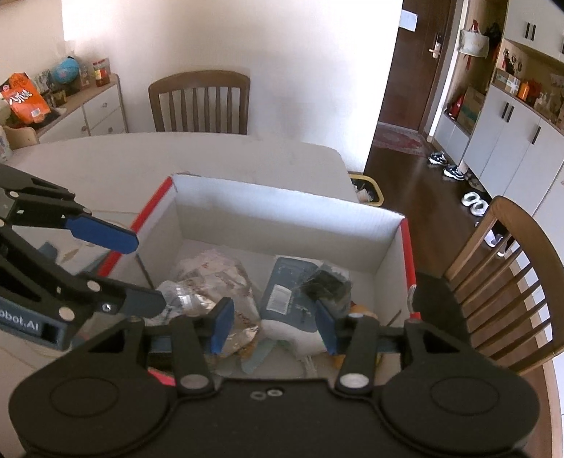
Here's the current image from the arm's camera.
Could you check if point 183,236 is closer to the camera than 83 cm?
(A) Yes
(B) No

(A) Yes

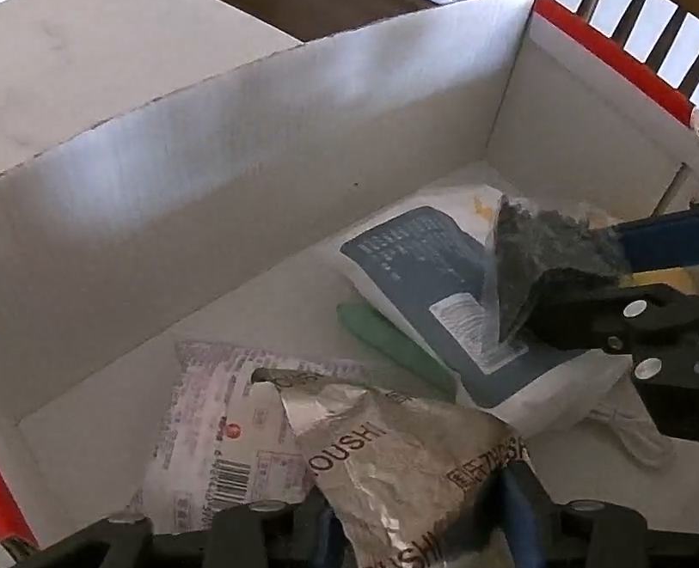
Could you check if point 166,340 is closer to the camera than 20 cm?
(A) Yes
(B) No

(B) No

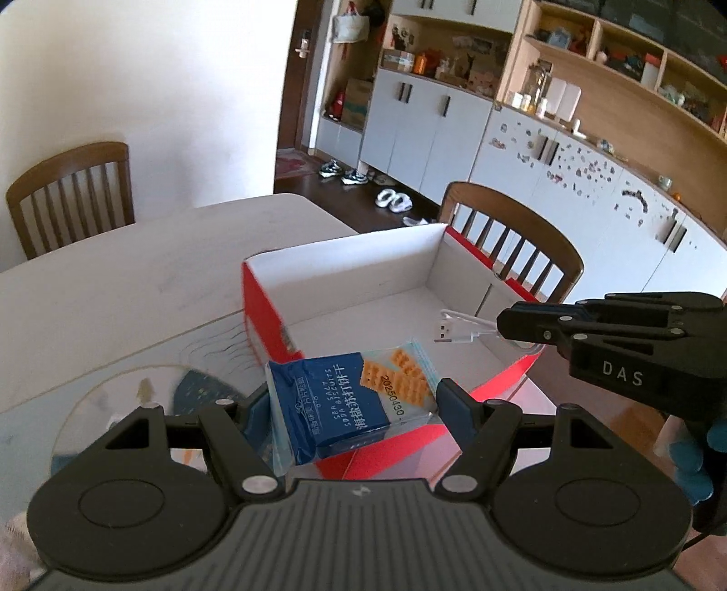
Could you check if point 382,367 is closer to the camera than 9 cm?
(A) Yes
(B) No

(B) No

